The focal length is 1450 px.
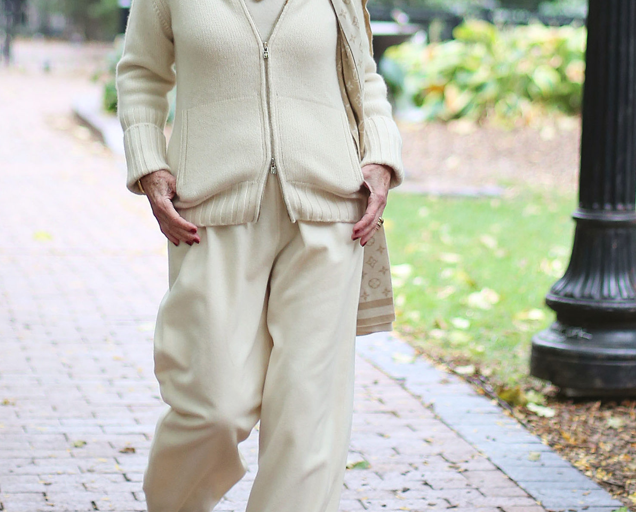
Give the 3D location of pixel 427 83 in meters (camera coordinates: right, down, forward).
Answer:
(1.07, -1.69, 14.18)

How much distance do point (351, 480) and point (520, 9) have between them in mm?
18665

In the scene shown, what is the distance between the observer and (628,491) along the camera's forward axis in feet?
15.4

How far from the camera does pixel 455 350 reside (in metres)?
6.45

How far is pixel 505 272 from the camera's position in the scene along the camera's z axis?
26.3ft

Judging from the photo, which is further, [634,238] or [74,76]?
[74,76]

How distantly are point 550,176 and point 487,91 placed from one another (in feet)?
7.13

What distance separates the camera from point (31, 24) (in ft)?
79.1

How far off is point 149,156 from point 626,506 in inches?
82.9

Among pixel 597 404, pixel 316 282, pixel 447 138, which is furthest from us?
pixel 447 138

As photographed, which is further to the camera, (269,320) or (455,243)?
(455,243)

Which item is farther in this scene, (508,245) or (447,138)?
(447,138)

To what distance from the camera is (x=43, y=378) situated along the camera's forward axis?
5.84 meters

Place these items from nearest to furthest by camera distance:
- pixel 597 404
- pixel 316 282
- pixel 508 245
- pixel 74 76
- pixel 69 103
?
pixel 316 282, pixel 597 404, pixel 508 245, pixel 69 103, pixel 74 76

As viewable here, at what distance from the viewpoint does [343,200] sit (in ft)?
10.6

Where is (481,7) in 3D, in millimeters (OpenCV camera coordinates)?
(2054, -3123, 18149)

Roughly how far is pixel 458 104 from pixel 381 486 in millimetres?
9446

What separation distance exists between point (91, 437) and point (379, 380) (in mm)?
1406

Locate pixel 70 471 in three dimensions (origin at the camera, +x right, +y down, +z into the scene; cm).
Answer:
(-81, 70, 472)

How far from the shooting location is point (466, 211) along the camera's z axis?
33.0ft

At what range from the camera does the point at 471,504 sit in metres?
4.52

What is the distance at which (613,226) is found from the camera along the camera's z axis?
18.5ft

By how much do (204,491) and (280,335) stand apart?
446 mm
